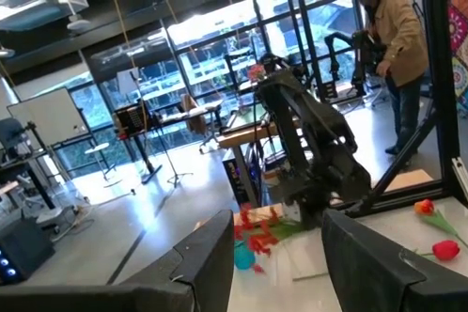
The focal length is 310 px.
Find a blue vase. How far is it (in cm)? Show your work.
Location: (243, 254)
Endpoints: (244, 241), (244, 269)
Apparent size = 269 - 241 = 28 px
Real size ≈ 7.0 cm
Depth = focal length · real size / apparent size = 310 · 7.0 / 28 = 77.5 cm
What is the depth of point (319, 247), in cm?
74.8
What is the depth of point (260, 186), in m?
2.699
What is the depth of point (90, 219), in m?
3.988
